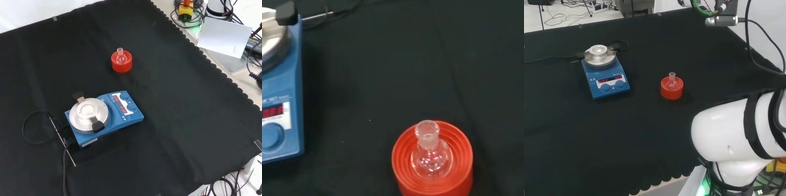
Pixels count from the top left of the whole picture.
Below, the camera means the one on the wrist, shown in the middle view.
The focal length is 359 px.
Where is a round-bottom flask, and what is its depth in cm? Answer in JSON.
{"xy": [429, 156], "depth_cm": 41.2}
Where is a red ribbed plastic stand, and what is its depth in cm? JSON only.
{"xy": [436, 187], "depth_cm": 40.2}
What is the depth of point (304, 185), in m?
0.468
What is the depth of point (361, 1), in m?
0.744
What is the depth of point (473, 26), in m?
0.655
